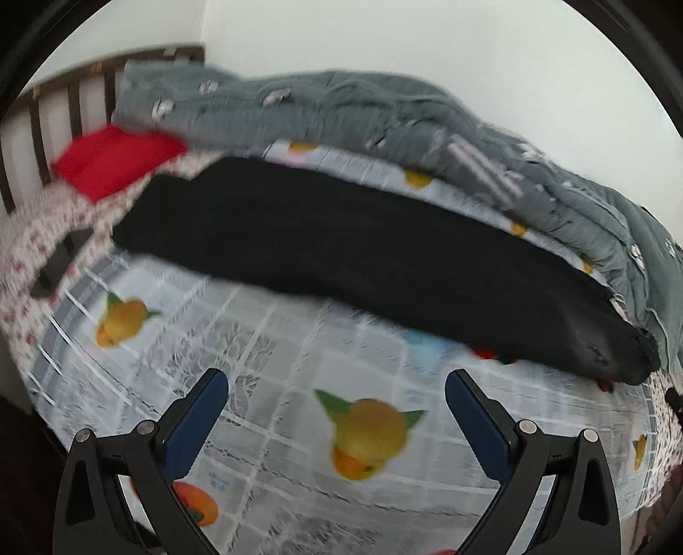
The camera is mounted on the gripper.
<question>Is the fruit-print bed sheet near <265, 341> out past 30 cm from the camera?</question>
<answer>no</answer>
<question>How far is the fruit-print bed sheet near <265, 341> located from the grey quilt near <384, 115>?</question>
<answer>51.7 cm</answer>
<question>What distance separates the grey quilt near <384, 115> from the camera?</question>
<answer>45.8 cm</answer>
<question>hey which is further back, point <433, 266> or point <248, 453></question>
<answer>point <433, 266></answer>
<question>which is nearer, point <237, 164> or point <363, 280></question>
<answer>point <363, 280></answer>
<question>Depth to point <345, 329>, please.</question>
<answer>22.7 cm</answer>
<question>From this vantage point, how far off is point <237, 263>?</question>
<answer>24.8 cm</answer>
